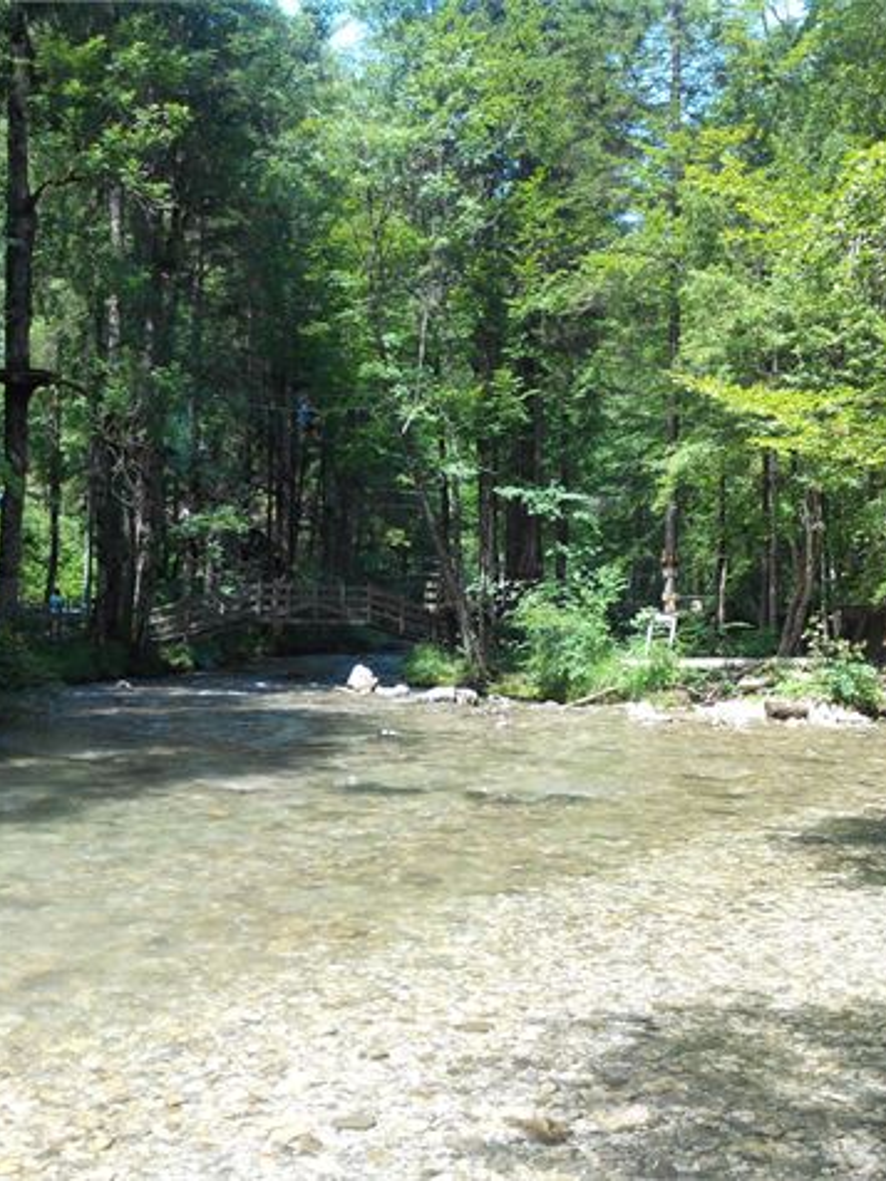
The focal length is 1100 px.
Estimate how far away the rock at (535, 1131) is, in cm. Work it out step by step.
Edges: (507, 1120), (570, 1136)
Actual size ≈ 23.1 cm
Size in pixels = sqrt((570 - 507)^2 + (1136 - 1120)^2) = 65 px
Depth = focal length * actual size / size in pixels = 1100 * 23.1 / 65 = 390.9 cm
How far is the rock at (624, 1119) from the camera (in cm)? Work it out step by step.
Edges: (590, 1125), (651, 1113)
Actual size ≈ 22.6 cm
Size in pixels = sqrt((651 - 590)^2 + (1125 - 1113)^2) = 62 px
Depth = focal length * actual size / size in pixels = 1100 * 22.6 / 62 = 401.0 cm
